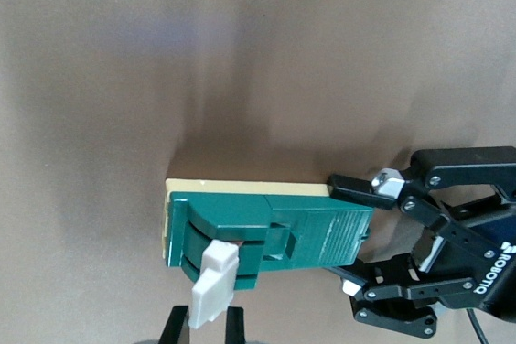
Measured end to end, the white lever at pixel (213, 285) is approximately 0.036 m.
